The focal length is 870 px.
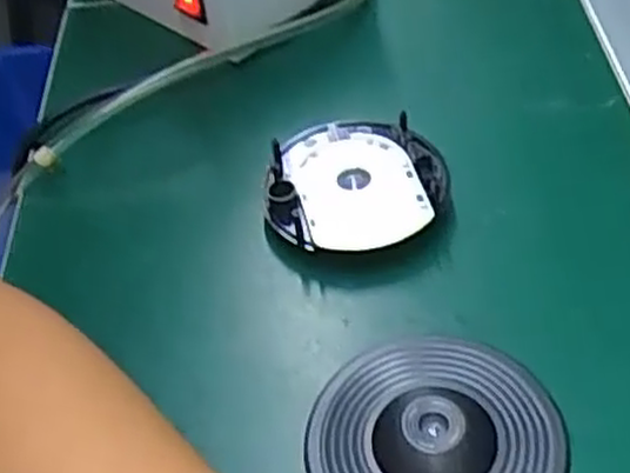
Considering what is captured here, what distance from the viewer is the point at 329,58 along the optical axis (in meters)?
0.565

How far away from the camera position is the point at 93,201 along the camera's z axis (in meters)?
0.493

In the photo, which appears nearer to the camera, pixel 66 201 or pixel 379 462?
pixel 379 462

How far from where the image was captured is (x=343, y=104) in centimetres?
57.2

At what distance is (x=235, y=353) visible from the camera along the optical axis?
0.412m

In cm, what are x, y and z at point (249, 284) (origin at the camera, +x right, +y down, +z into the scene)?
(-3.3, 2.4, 43.8)

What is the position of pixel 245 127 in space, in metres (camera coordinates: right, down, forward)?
(-0.042, -0.065, 0.518)

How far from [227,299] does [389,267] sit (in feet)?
0.274

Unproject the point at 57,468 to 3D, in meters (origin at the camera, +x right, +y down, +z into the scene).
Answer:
(-0.091, 0.082, 0.309)

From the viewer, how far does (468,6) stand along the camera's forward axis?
61.8 cm

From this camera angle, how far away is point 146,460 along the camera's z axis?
31.6 cm

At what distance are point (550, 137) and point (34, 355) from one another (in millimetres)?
314

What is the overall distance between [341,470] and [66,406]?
0.106 m

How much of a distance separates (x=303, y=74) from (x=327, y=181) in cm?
13.2

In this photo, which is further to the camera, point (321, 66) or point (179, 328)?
point (321, 66)

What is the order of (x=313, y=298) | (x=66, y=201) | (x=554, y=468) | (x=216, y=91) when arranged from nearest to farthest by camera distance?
(x=554, y=468), (x=313, y=298), (x=66, y=201), (x=216, y=91)

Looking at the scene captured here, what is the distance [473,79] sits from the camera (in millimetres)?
615

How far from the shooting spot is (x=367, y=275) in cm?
43.4

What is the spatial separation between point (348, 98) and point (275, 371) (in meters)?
0.240

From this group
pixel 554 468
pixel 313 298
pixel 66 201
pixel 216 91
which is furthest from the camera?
pixel 216 91

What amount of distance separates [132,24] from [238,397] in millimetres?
319

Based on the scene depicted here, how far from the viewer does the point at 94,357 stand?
351 millimetres

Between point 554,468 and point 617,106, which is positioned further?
point 617,106
